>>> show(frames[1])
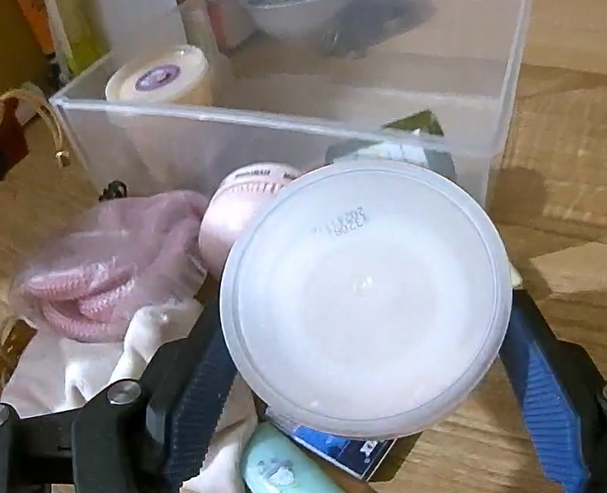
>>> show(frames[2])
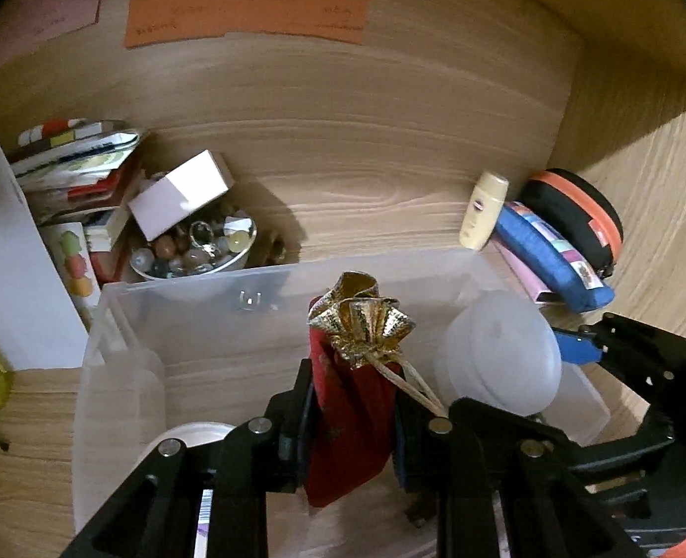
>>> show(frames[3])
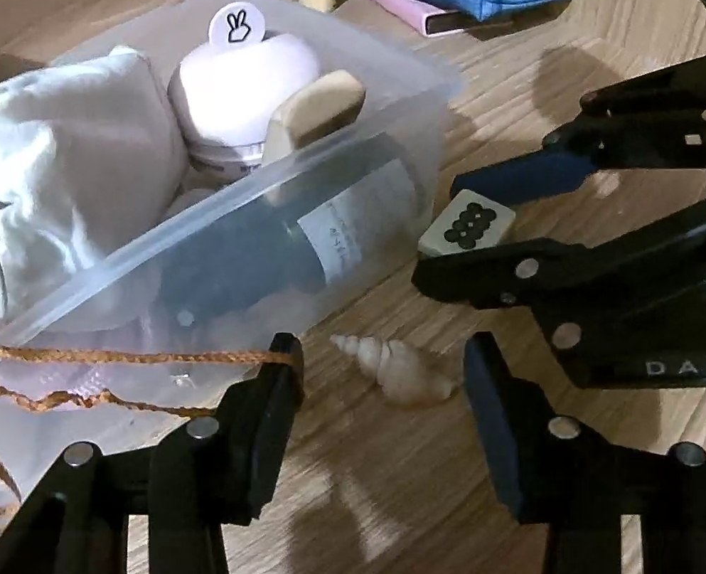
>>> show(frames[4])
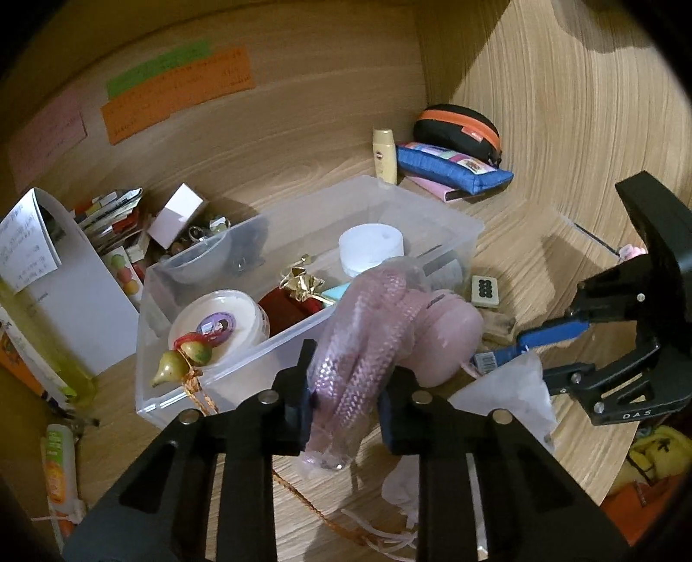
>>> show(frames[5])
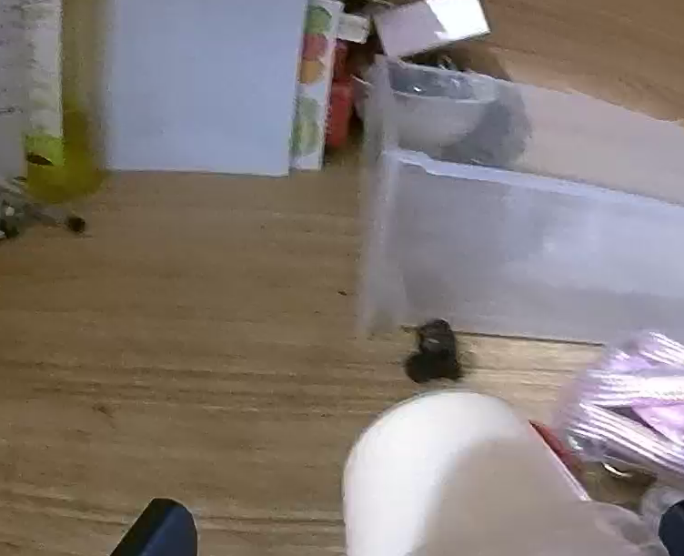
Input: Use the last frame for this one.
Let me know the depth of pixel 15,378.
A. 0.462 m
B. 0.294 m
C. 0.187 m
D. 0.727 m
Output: C
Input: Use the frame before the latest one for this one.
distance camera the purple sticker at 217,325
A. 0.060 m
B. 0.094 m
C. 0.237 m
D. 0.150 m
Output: D
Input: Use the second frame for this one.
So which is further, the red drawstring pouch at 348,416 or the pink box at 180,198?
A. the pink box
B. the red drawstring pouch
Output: A
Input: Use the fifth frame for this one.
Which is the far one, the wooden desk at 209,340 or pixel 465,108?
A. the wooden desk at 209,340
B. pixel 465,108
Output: B
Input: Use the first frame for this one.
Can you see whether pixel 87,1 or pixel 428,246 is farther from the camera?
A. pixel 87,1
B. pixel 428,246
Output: A
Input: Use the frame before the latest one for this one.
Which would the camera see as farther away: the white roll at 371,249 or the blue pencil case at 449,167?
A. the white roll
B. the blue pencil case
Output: B
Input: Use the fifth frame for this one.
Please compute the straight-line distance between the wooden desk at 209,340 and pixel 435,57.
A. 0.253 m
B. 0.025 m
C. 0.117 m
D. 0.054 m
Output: A
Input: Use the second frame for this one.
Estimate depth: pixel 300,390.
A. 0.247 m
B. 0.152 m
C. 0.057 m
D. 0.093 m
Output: D
